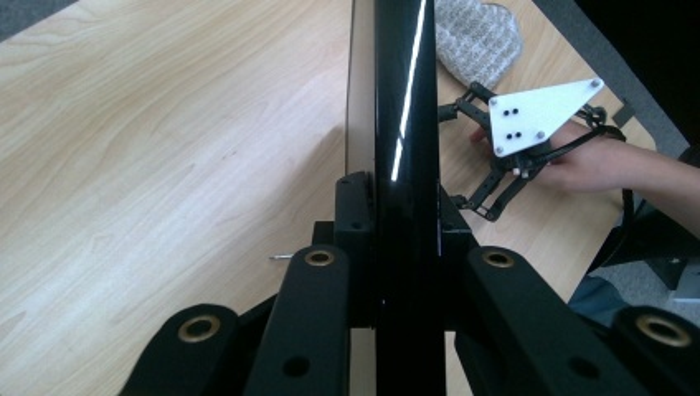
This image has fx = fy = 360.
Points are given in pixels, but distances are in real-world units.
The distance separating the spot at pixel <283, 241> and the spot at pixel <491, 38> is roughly 32.2 cm.
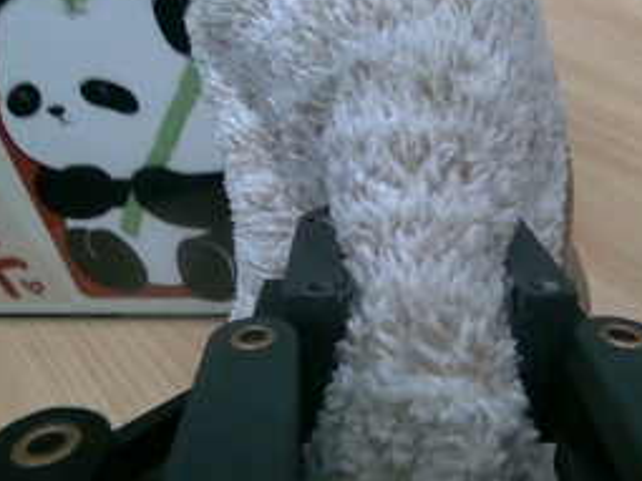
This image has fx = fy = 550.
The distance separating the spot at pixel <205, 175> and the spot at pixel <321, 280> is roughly 15.5 cm.
